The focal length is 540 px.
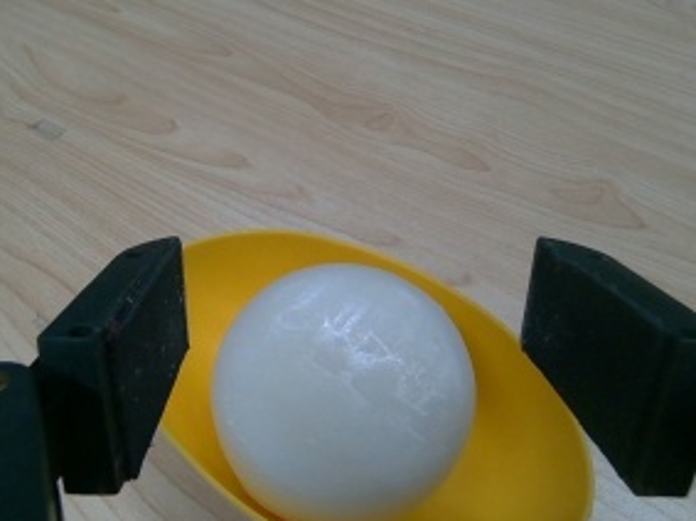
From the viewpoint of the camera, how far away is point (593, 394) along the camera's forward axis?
3.41 inches

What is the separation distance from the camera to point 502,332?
0.468 ft

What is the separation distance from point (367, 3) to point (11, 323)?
0.27 metres

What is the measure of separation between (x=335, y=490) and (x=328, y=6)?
298 mm

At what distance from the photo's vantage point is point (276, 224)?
23.5cm

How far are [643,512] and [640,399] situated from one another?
118 millimetres

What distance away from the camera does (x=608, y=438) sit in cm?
8.3

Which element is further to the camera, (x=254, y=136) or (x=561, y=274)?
(x=254, y=136)

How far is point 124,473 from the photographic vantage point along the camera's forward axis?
7.3 cm

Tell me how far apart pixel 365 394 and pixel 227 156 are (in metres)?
0.17

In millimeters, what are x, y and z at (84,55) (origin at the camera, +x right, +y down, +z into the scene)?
(-160, -125, 313)

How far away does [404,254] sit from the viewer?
22.4 centimetres

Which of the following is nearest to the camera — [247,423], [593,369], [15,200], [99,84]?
[593,369]

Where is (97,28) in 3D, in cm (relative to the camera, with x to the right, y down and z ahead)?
(-16.1, -14.9, 32.9)

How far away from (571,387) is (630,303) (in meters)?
0.02

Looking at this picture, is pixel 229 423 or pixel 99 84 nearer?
pixel 229 423

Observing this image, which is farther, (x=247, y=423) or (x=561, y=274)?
(x=247, y=423)

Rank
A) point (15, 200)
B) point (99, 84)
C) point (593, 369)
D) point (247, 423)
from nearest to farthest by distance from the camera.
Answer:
1. point (593, 369)
2. point (247, 423)
3. point (15, 200)
4. point (99, 84)

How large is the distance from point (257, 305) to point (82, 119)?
0.21m

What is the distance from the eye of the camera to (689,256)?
8.63 inches

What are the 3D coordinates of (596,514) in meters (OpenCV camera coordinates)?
(0.075, 0.077, 0.167)

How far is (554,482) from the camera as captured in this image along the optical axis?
0.420 feet

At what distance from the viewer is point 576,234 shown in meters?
0.23
